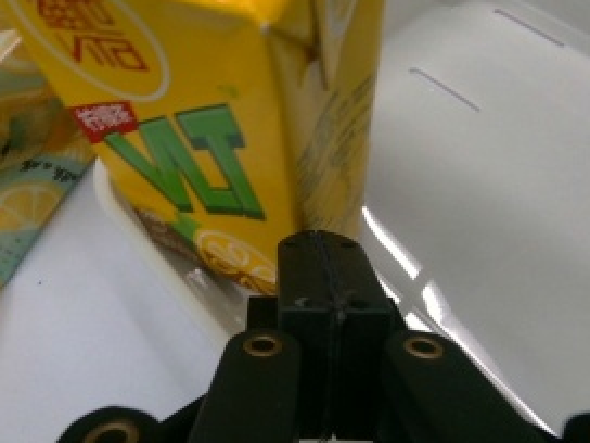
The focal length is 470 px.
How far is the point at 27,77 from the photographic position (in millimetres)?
157

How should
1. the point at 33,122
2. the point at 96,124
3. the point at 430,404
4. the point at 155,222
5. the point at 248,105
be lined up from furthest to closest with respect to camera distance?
the point at 33,122
the point at 155,222
the point at 96,124
the point at 248,105
the point at 430,404

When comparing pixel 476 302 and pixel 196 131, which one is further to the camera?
pixel 476 302

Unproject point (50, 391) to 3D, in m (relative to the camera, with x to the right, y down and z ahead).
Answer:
(-0.078, 0.055, 0.145)

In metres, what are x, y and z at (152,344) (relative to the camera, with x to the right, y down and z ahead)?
(-0.047, 0.041, 0.152)

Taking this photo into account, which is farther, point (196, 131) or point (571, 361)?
point (571, 361)

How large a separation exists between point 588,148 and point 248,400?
0.178 meters

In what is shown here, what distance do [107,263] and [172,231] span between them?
4.3cm

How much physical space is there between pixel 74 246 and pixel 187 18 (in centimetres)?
12.6

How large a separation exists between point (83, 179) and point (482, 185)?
154mm

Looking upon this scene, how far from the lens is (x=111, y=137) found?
109mm

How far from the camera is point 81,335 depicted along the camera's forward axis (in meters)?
0.154

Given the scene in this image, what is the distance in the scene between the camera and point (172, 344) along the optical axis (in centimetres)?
15.2

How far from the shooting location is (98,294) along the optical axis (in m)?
0.162

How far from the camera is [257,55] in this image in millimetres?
73

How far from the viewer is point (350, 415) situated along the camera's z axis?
78mm

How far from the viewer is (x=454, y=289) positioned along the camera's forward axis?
0.518ft

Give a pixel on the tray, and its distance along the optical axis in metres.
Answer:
(567,192), 0.175 metres
